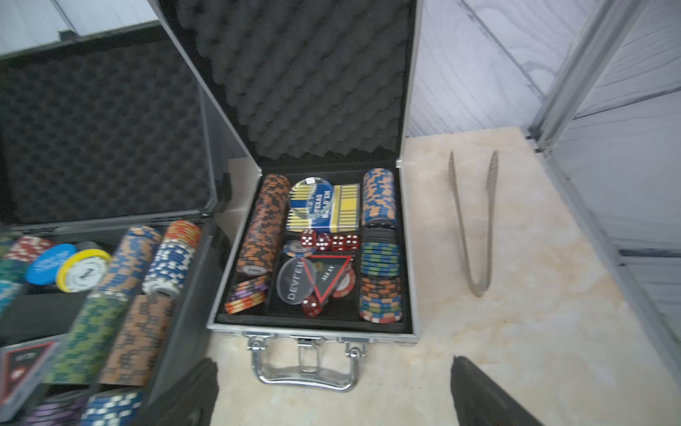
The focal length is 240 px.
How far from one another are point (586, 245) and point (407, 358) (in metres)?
0.214

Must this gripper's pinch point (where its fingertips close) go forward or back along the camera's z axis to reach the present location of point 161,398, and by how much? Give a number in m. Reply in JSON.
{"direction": "back", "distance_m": 0.026}

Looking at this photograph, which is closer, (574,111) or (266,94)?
(266,94)

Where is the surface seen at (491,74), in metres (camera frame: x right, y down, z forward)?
(0.202, -0.179, 0.312)

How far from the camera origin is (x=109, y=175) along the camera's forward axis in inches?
12.34

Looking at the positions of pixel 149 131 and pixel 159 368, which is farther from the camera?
pixel 149 131

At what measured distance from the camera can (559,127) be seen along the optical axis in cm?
34.3

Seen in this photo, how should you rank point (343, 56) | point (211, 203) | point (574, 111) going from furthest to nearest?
1. point (574, 111)
2. point (211, 203)
3. point (343, 56)

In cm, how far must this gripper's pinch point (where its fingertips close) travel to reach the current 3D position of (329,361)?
15.2

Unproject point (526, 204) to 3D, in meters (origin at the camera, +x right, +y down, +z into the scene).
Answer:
(0.222, -0.018, 0.280)

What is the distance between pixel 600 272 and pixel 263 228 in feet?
1.132

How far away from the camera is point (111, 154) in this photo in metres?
0.313

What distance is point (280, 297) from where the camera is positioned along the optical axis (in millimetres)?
255

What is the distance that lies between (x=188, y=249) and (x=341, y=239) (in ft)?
0.555

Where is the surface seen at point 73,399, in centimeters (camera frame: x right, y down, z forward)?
(-21.4, 13.5, 19.3)

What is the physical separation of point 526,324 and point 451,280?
0.069 metres

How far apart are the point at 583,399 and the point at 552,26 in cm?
34.9

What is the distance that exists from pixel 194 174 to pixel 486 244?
353 millimetres

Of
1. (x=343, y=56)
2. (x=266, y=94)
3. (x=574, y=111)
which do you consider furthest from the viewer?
(x=574, y=111)

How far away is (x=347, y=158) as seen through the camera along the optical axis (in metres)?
0.322

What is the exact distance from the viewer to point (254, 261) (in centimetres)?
25.5

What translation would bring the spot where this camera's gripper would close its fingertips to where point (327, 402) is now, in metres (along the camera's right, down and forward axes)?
(-0.009, 0.099, 0.115)

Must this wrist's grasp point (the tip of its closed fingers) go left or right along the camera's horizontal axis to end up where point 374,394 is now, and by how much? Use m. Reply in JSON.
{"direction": "right", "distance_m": 0.032}

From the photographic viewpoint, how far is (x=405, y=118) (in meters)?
0.261

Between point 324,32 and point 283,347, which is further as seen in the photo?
point 283,347

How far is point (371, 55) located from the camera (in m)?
0.227

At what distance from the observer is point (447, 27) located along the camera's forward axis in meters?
0.281
